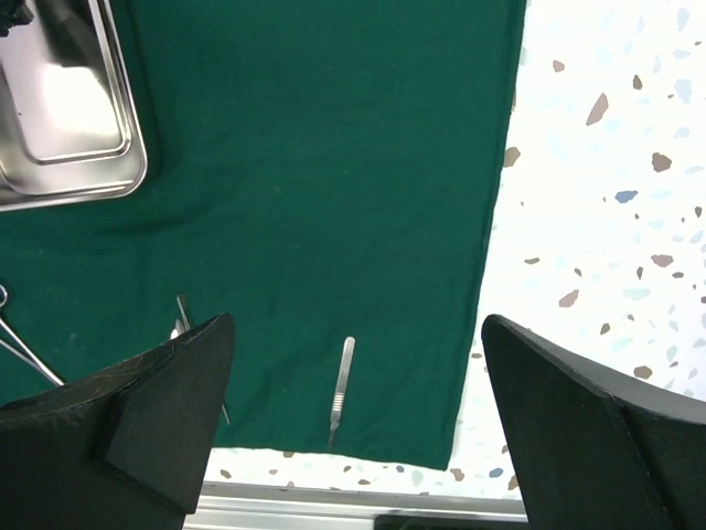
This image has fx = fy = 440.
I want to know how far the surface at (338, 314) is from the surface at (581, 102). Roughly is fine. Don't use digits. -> two hundred seventy-eight millimetres
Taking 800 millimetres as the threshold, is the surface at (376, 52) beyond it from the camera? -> no
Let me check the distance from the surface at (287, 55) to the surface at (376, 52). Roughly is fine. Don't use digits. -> seventy-two millimetres
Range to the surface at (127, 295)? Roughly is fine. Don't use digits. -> four hundred one millimetres
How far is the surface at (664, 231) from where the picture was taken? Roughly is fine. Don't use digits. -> three hundred eighty-eight millimetres
